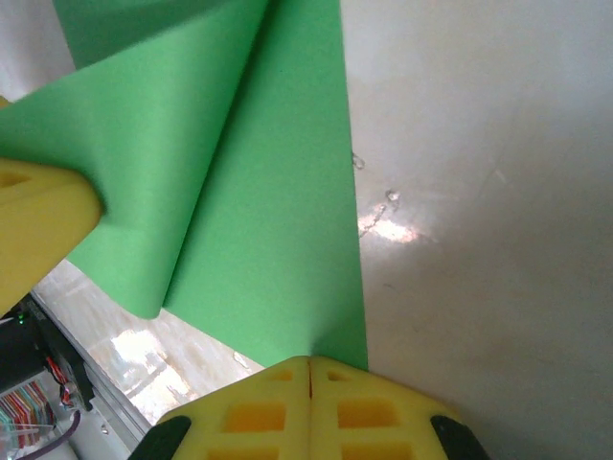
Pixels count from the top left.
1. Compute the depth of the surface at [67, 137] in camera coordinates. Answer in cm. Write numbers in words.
eight centimetres
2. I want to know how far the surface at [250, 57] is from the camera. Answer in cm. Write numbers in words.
seven centimetres
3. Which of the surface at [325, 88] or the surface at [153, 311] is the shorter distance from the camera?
the surface at [325, 88]
